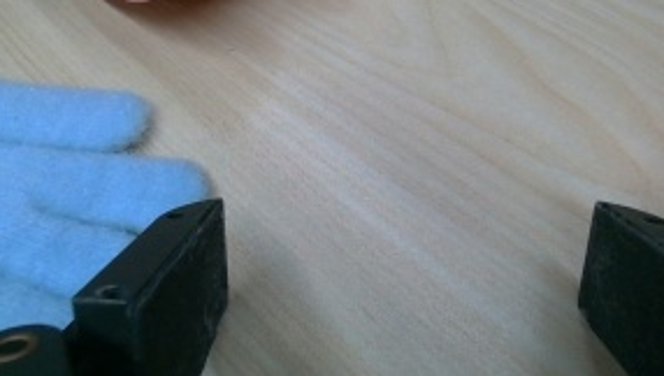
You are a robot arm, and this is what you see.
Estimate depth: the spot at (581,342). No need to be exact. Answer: 10 cm
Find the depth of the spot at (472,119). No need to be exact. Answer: 13 cm
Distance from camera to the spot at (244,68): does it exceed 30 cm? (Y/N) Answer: N
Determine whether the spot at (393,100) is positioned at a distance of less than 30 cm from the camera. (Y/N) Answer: Y
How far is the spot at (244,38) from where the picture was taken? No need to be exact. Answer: 14 cm
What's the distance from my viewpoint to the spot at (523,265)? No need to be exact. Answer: 11 cm
